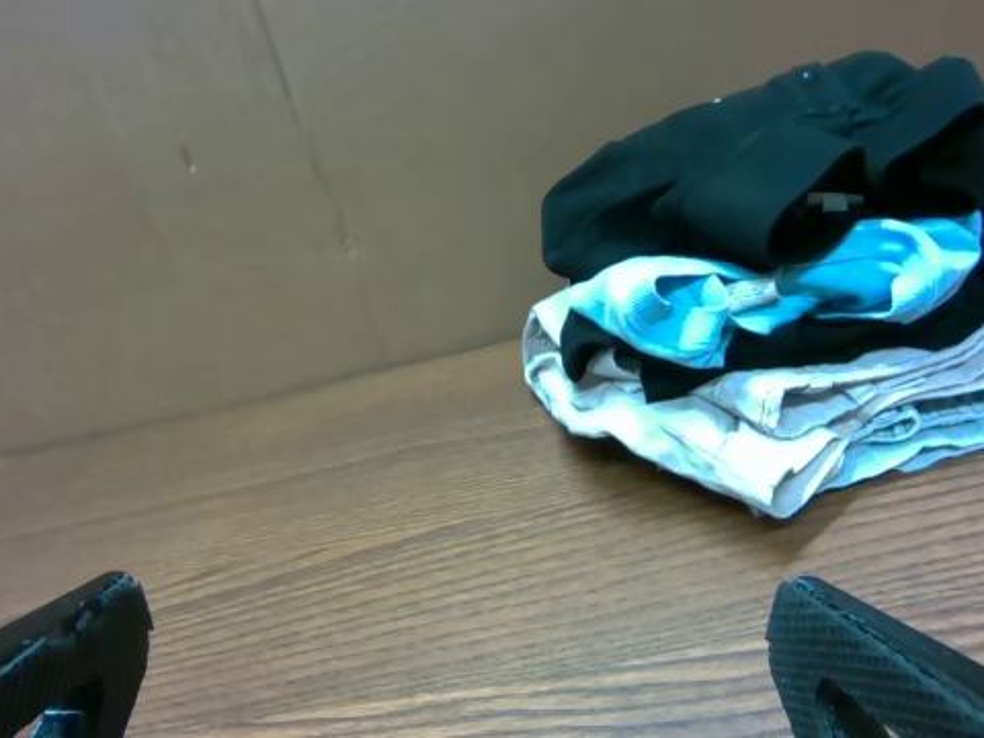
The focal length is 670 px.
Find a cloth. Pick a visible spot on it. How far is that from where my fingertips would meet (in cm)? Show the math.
Where the fingertips would meet: pixel (455, 610), depth ≈ 9.5 cm
Cloth: pixel (671, 304), depth ≈ 32.8 cm
Ahead = object depth − fingertip depth = 32.8 − 9.5 = 23.3 cm
Right of the fingertips ≈ 10.6 cm
Down from the fingertips ≈ -6.5 cm
Total distance = √(ahead² + right² + down²) = √(23.3² + 10.6² + (-6.5)²) = 26.4 cm
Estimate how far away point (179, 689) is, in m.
0.349
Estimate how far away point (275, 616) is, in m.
0.381
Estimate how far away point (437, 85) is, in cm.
52.3
